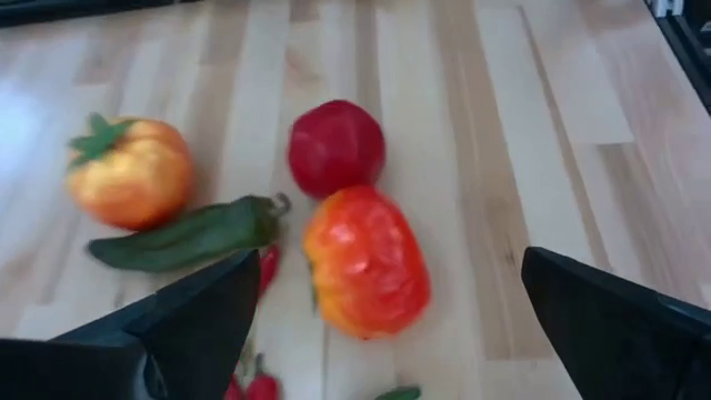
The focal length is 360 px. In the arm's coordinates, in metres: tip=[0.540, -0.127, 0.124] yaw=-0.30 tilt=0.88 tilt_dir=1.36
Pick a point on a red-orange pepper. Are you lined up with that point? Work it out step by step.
Red-orange pepper: pixel (364, 261)
Spot straight below the gripper: (397, 314)
Offset right in the picture ≈ -0.014 m
Offset up in the picture ≈ 0.021 m
Picture right, in the arm's axes = (cos(yaw), sin(yaw)) = (cos(-0.30), sin(-0.30)) = (0.955, -0.296)
Picture up, in the arm's axes = (-sin(yaw), cos(yaw)) = (0.296, 0.955)
Move = offset right × picture right + offset up × picture up = -0.014 × (0.955, -0.296) + 0.021 × (0.296, 0.955) = (-0.007, 0.024) m
Goal = tip + move = (0.540, -0.127) + (-0.007, 0.024) = (0.533, -0.103) m
Distance to move = √((-0.007)² + 0.024²) = 0.025 m
Lined up (within 0.02 m)? 0.025 ≥ 0.02, so no
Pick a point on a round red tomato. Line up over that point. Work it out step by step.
Round red tomato: pixel (337, 145)
Spot straight below the gripper: (397, 314)
Offset right in the picture ≈ -0.031 m
Offset up in the picture ≈ 0.100 m
Picture right, in the arm's axes = (cos(yaw), sin(yaw)) = (cos(-0.30), sin(-0.30)) = (0.955, -0.296)
Picture up, in the arm's axes = (-sin(yaw), cos(yaw)) = (0.296, 0.955)
Move = offset right × picture right + offset up × picture up = -0.031 × (0.955, -0.296) + 0.100 × (0.296, 0.955) = (0.000, 0.105) m
Goal = tip + move = (0.540, -0.127) + (0.000, 0.105) = (0.540, -0.022) m
Distance to move = √(0.000² + 0.105²) = 0.105 m
Lined up already (within 0.02 m)? 0.105 ≥ 0.02, so no
